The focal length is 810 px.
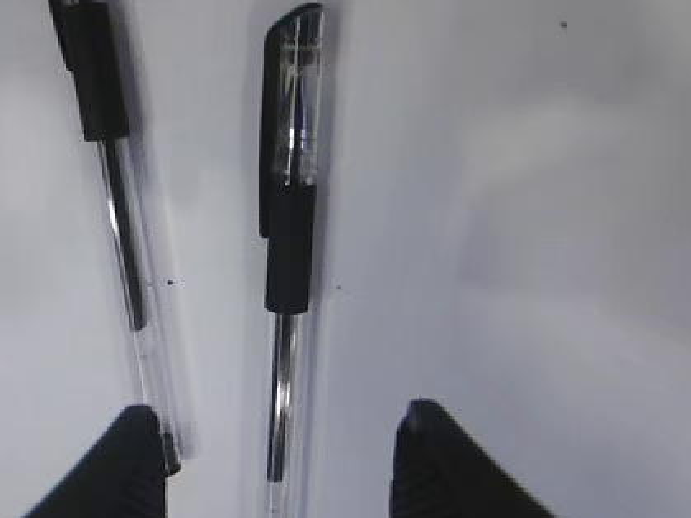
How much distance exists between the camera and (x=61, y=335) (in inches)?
7.79

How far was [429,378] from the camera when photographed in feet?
0.635

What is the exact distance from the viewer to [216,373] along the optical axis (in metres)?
0.197

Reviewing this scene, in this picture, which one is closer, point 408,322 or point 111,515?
point 111,515

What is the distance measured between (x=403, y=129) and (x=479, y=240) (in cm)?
3.0

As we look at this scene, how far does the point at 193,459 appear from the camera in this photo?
0.664ft

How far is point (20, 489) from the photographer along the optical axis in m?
0.208

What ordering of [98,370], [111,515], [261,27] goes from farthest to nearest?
1. [98,370]
2. [261,27]
3. [111,515]

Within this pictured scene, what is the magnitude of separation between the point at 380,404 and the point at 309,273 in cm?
3.7

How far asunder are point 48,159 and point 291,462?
9.4cm

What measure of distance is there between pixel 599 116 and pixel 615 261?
32 mm

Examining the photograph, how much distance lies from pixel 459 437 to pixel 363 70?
0.325 ft

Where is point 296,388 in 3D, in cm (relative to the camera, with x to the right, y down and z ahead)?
(-1.2, 3.1, 19.6)

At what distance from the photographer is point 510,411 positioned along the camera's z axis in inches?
7.64

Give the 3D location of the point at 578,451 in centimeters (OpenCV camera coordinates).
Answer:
(5.4, 4.5, 19.5)

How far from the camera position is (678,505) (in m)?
0.196

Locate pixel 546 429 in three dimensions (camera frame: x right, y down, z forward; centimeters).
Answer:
(4.7, 4.0, 19.4)

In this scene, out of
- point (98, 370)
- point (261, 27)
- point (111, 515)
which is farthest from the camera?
point (98, 370)

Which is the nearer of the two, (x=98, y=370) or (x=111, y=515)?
(x=111, y=515)

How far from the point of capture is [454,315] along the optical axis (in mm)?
190

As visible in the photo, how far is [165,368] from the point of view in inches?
7.77

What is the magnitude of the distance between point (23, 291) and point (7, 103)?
0.151 ft
